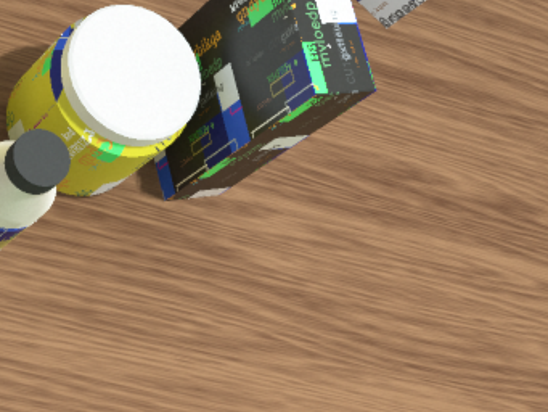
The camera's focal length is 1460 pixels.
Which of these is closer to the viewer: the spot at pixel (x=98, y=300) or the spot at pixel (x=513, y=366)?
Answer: spot at pixel (x=98, y=300)
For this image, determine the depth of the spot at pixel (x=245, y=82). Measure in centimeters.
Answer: 78.6
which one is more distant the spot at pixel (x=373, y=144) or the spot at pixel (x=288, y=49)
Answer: spot at pixel (x=373, y=144)
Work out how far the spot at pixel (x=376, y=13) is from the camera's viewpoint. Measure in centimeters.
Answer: 100.1
